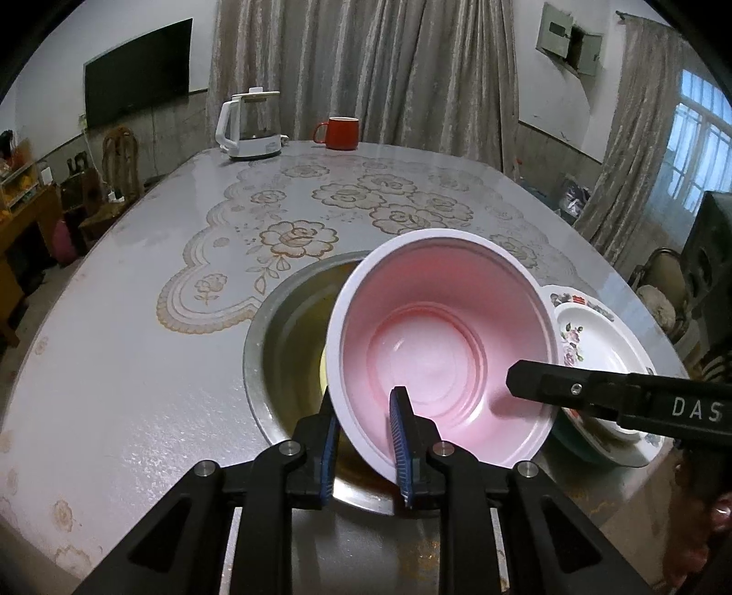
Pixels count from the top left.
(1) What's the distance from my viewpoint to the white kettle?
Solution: Maybe 0.497 metres.
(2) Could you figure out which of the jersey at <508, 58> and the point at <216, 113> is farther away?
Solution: I can't see the jersey here.
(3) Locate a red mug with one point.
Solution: <341, 133>
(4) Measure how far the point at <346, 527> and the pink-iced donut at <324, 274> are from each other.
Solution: No pink-iced donut in view, so I can't say.
